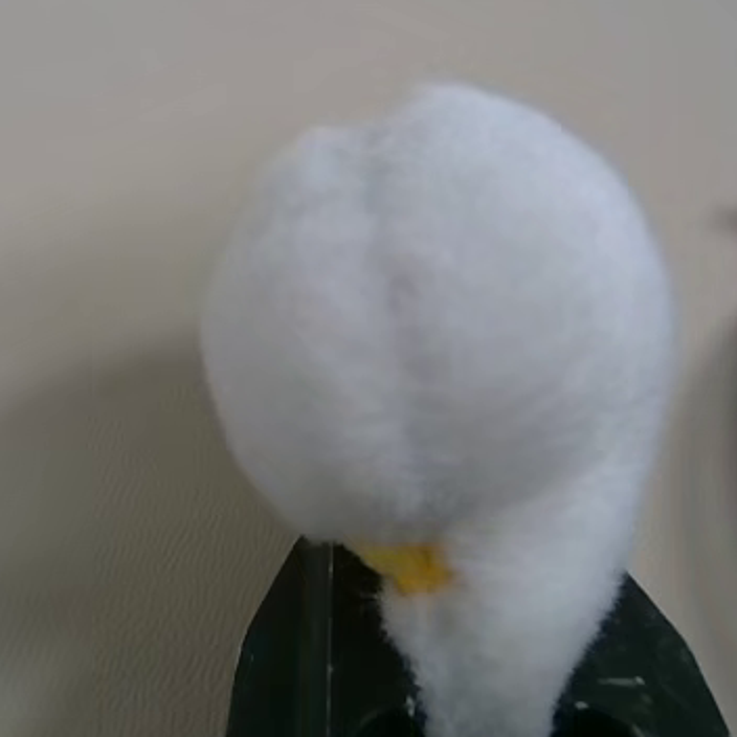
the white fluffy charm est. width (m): 0.03
